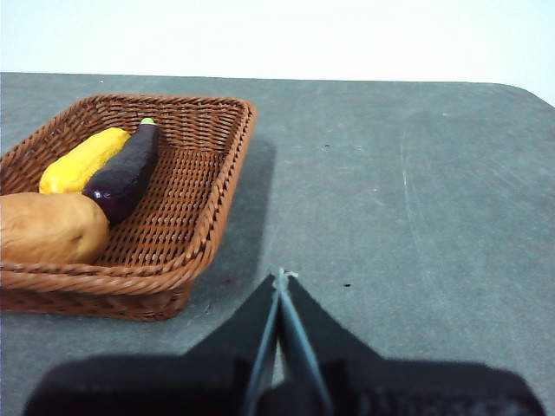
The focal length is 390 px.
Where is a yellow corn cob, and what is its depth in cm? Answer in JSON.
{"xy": [68, 175], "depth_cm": 31.5}
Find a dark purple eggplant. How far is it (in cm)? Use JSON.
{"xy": [118, 185], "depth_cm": 30.9}
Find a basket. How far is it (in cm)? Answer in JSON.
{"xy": [141, 279], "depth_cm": 20.8}
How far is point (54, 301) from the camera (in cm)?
23.6
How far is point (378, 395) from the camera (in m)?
0.052
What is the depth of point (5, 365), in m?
0.233
